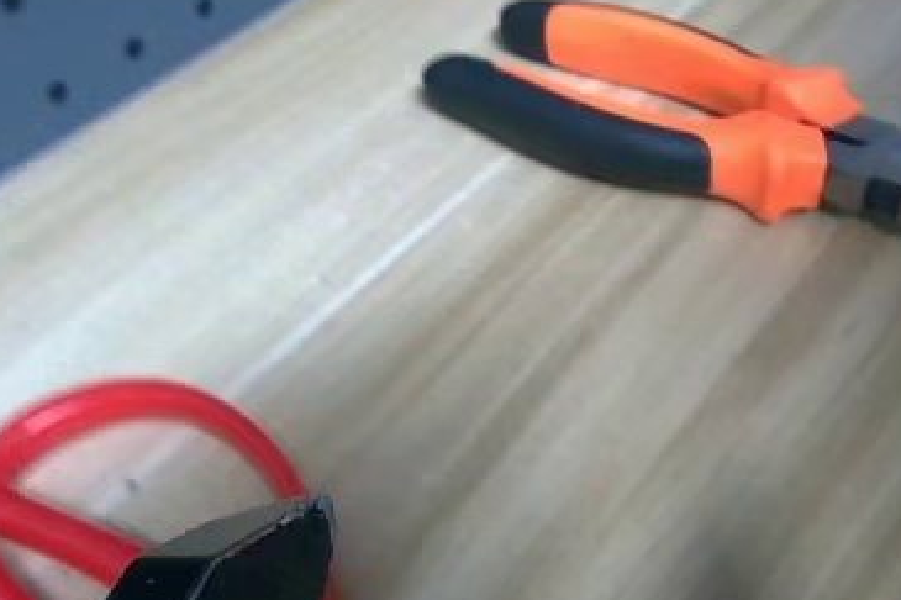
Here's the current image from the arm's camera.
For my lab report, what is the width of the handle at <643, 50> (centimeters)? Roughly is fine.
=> 2 centimeters.
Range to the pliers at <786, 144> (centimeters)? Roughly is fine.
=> 22 centimeters.
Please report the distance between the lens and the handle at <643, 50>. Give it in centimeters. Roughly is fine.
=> 26 centimeters.
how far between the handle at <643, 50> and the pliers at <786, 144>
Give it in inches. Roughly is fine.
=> 2 inches.
